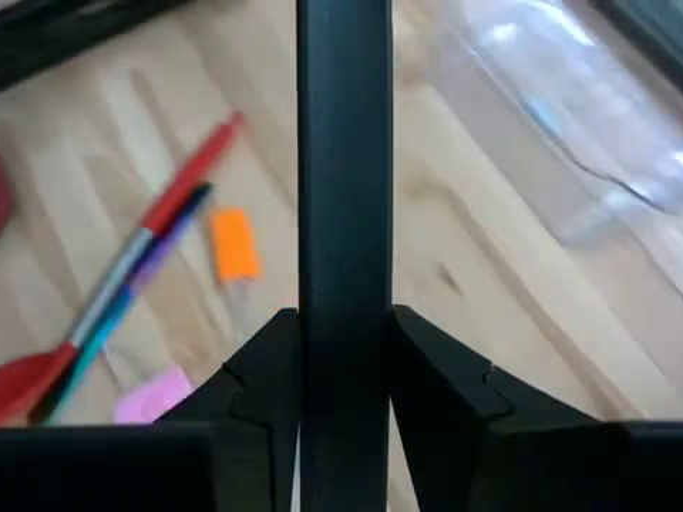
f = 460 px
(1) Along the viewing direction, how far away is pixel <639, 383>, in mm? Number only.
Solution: 353
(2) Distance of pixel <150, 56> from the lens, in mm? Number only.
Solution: 433
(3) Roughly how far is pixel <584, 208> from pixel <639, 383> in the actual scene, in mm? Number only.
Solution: 140
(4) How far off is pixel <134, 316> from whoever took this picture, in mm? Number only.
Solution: 354
